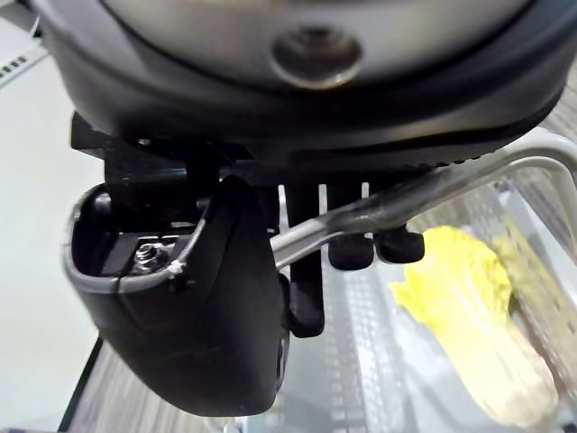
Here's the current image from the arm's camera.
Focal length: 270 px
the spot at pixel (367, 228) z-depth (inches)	4
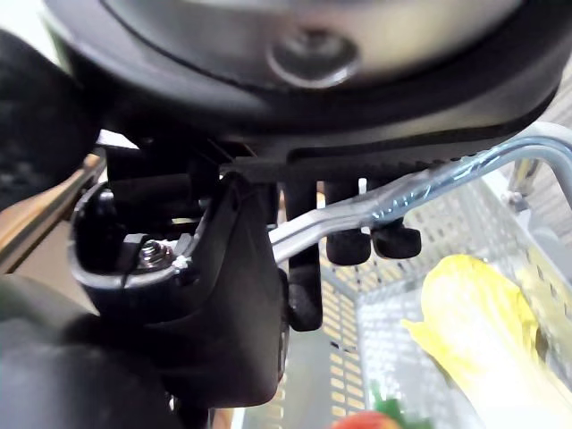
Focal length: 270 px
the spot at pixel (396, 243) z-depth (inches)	5
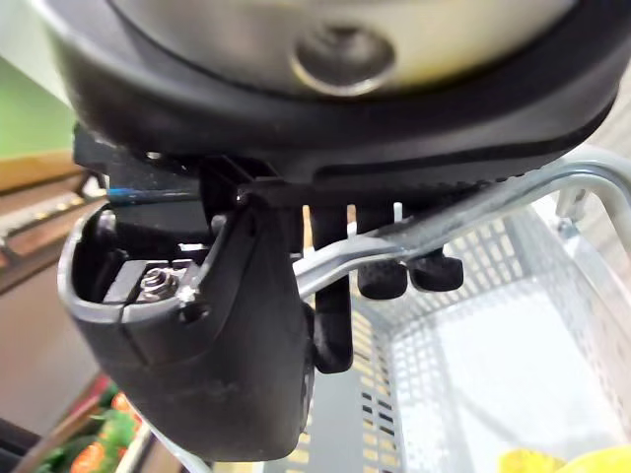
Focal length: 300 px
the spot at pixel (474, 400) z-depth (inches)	12
